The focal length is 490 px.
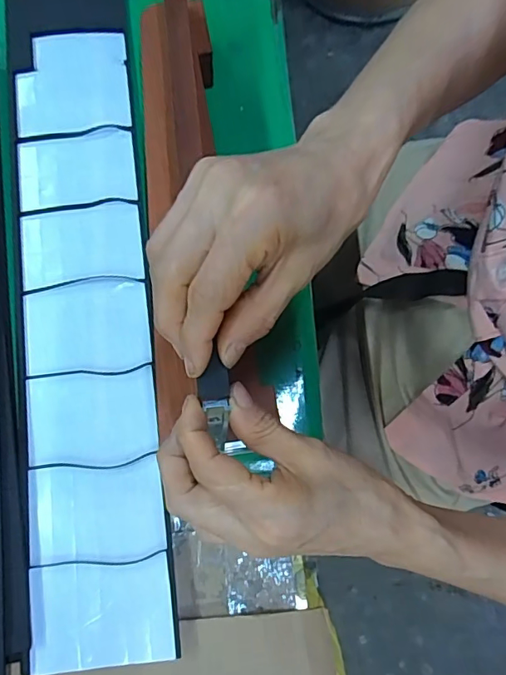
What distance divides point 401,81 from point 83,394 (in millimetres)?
254

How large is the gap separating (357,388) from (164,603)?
11.13 inches

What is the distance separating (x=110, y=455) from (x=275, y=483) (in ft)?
0.504

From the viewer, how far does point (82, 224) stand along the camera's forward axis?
1.250 feet

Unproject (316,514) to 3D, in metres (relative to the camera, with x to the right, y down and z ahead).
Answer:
(0.027, 0.078, 0.201)

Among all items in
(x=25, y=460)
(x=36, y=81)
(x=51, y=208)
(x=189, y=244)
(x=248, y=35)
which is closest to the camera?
(x=189, y=244)

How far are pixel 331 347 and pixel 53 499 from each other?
303 mm

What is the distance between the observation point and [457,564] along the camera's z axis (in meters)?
0.230

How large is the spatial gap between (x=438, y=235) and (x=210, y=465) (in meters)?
0.295

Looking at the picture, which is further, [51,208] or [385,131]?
[51,208]

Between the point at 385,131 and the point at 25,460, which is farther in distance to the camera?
the point at 25,460

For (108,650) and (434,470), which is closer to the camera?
(108,650)

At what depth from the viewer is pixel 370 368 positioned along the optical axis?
0.490m

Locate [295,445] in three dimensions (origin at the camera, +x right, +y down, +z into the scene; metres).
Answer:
(0.019, 0.052, 0.224)

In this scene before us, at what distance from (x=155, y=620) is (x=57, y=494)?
0.104 m

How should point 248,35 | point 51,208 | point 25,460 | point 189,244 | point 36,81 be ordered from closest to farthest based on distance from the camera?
1. point 189,244
2. point 25,460
3. point 51,208
4. point 36,81
5. point 248,35

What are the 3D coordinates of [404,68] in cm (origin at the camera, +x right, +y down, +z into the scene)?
(6.9, -12.0, 26.4)

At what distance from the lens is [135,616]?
0.883 feet

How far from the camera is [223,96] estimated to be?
47.4 centimetres

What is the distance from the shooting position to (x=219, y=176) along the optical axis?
210 mm

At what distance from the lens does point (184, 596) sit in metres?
0.287

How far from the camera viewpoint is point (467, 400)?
0.379 meters

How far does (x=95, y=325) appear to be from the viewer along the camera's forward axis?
351 millimetres
